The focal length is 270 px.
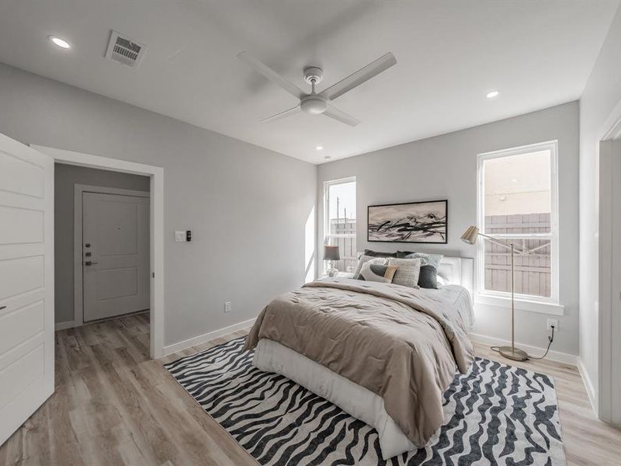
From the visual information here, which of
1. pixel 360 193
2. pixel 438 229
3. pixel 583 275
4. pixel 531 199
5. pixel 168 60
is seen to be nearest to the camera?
pixel 168 60

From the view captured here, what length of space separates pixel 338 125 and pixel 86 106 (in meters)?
2.64

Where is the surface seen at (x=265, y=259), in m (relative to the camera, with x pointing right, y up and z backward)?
(-0.72, -0.42, -4.20)

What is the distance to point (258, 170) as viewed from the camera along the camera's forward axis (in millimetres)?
4105

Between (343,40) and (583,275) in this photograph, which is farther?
(583,275)

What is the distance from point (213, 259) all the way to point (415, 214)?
2.94 metres

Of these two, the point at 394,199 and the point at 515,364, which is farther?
the point at 394,199

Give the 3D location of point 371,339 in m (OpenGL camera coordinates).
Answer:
(0.42, -0.74, -1.84)

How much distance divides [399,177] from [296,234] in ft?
6.42

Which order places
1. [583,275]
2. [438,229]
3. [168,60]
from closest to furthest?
[168,60]
[583,275]
[438,229]

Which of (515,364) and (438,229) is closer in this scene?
(515,364)

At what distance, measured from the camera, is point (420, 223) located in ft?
12.7

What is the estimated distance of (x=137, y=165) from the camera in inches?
110

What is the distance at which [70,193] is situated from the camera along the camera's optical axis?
3896mm

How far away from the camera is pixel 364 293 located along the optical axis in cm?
270

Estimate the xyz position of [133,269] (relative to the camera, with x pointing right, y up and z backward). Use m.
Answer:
(-3.07, -0.64, -4.59)

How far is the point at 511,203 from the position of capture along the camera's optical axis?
325 cm

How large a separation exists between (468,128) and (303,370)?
3513 mm

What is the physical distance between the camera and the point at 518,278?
3.20 meters

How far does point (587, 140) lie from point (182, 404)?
4.20 metres

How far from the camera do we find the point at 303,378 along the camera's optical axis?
2.28 m

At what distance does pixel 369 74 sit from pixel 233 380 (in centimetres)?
279

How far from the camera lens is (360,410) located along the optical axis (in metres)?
1.88
